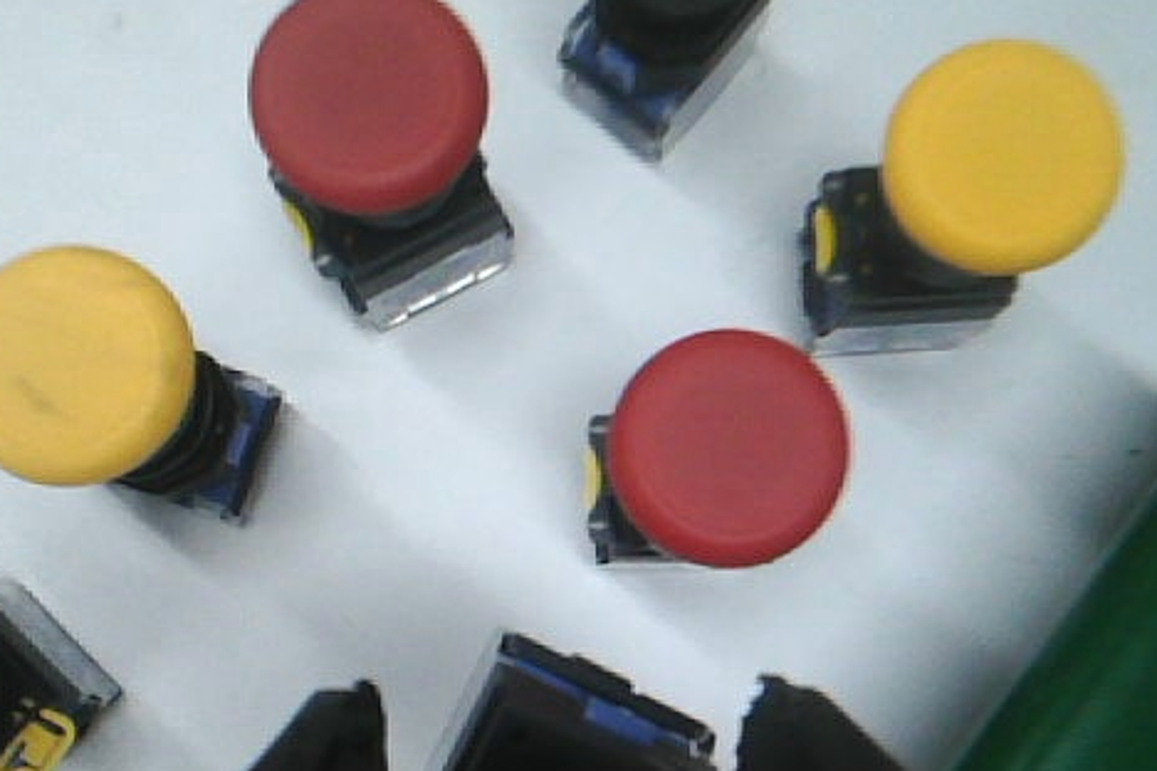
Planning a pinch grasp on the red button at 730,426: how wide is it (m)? 0.037 meters
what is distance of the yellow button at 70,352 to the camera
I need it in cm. It's roughly 19.2 centimeters from the lens.
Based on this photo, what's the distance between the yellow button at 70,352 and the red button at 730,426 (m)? Roughly 0.105 meters in a straight line.
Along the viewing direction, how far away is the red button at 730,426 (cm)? Looks like 19.1 centimeters.
